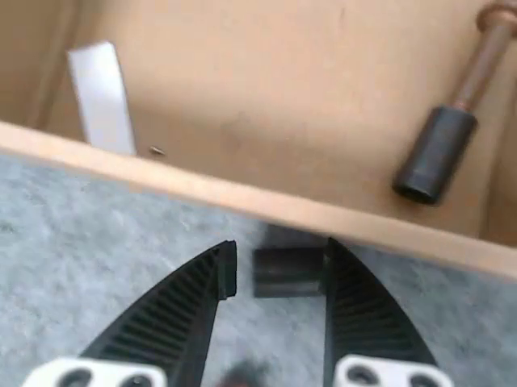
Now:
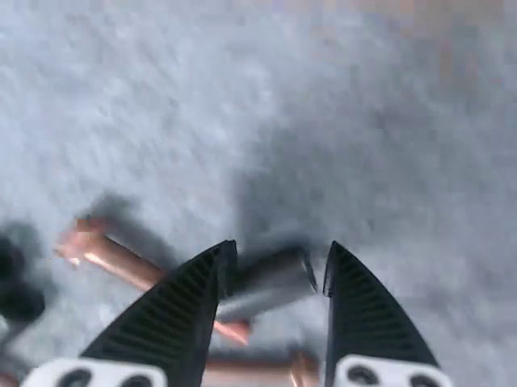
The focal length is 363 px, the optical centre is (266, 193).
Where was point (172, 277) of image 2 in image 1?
on the gripper
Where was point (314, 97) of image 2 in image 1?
hidden
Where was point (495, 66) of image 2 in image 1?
out of view
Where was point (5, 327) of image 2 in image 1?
out of view
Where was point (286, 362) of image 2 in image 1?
out of view
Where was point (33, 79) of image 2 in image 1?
hidden
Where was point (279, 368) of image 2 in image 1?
out of view
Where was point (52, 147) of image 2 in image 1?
hidden
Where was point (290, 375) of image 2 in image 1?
out of view
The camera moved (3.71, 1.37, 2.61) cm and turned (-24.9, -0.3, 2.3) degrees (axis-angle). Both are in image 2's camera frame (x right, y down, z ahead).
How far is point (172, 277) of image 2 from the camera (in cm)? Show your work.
Same point in image 1: it moves with the camera, so can't triangulate
Depth ~ 10.5 cm
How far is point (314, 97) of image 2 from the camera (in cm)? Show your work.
Same point in image 1: hidden, so can't triangulate
Depth ~ 11.2 cm
